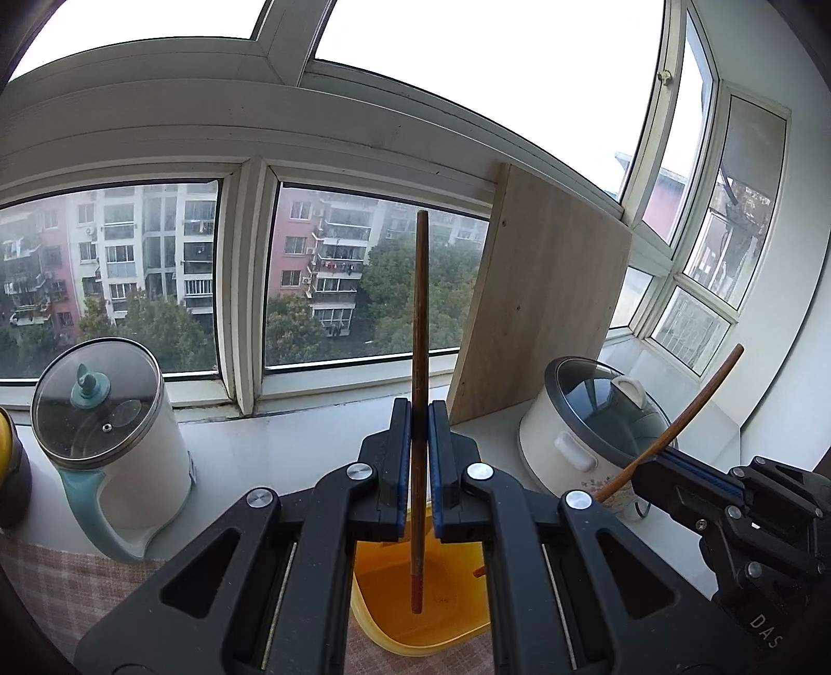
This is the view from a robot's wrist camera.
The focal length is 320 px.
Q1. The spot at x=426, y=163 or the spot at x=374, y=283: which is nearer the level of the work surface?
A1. the spot at x=374, y=283

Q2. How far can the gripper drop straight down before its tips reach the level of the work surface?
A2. around 27.4 centimeters

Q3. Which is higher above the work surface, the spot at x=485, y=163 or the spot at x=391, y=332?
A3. the spot at x=485, y=163

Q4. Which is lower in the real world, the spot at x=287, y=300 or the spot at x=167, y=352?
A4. the spot at x=167, y=352

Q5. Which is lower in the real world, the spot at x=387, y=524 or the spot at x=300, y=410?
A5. the spot at x=300, y=410

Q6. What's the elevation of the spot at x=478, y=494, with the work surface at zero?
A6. around 29.9 centimeters

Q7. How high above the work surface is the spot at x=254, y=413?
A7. around 0.0 centimeters

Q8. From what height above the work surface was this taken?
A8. around 36.4 centimeters

